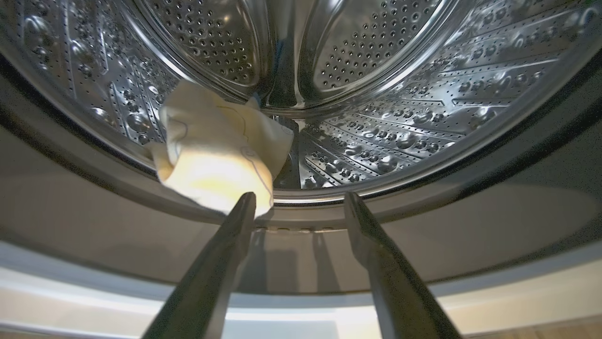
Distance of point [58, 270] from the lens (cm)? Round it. 11 cm
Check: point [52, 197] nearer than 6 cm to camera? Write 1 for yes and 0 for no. 0
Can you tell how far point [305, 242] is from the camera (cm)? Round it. 16 cm
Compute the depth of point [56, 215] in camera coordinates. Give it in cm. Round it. 12 cm
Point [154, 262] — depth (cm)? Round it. 14 cm
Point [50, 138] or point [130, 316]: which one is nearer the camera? Point [50, 138]
